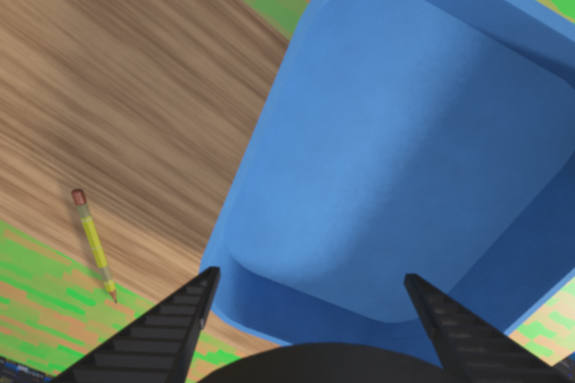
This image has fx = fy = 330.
1. To have my jaws aim straight at the bin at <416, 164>, which way in my camera view: up or down? Tell me briefly.
Looks like up.
2. To have my jaws aim straight at the point at <251, 119>, which way in my camera view: up or down? Tell me briefly.
Looks like up.
3. To have my jaws aim straight at the point at <142, 25>, which way in my camera view: up or down? Tell me briefly.
Looks like up.
